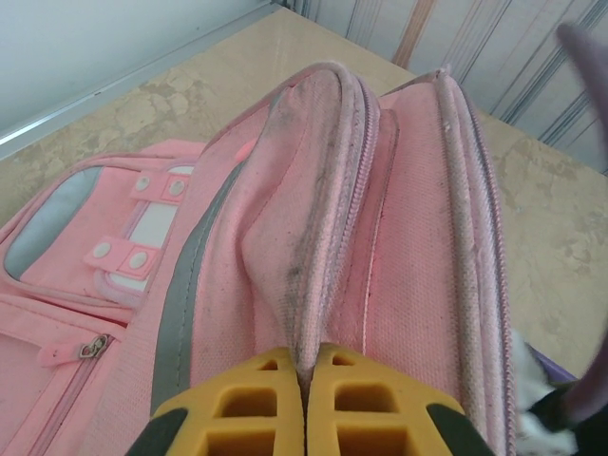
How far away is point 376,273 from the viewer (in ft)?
0.324

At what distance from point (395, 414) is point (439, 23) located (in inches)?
27.63

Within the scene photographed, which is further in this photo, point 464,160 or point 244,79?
point 244,79

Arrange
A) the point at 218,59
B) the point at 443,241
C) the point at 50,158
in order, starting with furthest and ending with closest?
the point at 218,59
the point at 50,158
the point at 443,241

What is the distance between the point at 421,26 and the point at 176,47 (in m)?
0.411

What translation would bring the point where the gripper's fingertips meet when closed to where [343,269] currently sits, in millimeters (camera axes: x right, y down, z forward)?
(11, -22, 7)

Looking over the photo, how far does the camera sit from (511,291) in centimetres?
41.1

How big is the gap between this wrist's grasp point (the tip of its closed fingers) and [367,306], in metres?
0.021

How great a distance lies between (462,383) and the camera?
0.080 meters

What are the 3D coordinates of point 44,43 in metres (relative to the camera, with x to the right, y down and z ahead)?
(-0.315, -0.224, 0.450)

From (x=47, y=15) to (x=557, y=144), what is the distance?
777mm

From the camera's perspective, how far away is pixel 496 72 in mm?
614

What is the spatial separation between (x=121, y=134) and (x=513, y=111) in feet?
2.049

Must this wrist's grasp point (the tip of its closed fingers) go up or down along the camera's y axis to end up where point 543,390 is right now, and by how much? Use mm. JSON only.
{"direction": "down", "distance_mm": 46}

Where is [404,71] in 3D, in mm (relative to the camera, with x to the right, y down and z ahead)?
(178, -263, 631)

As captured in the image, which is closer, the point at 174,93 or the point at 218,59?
the point at 174,93

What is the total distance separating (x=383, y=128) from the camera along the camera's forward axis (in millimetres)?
119

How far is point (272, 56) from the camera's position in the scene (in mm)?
586

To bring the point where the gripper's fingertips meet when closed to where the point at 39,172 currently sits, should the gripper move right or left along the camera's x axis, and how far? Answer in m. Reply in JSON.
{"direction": "left", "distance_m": 0.280}

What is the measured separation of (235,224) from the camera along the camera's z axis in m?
0.130

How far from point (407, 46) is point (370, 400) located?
2.358 feet

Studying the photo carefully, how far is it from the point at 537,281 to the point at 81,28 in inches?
25.51

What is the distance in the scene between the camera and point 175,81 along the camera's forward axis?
0.512 m

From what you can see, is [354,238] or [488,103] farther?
[488,103]

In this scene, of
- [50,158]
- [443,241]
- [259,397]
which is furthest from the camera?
[50,158]

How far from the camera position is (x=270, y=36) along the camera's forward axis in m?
0.619

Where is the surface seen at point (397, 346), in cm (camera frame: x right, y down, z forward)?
(2.3, 2.9, 8.8)
